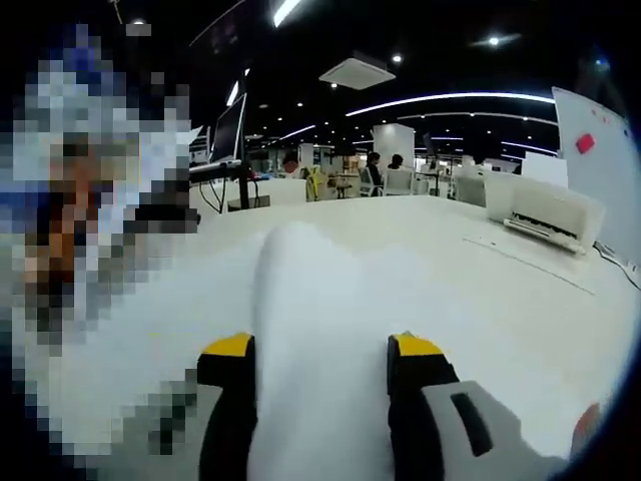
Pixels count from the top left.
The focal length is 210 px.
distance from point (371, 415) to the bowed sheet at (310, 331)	7.1cm
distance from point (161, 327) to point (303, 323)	11.6cm
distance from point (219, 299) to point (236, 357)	10.2cm
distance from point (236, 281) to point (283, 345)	10.4cm
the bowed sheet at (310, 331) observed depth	13.4cm
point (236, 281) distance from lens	19.8cm
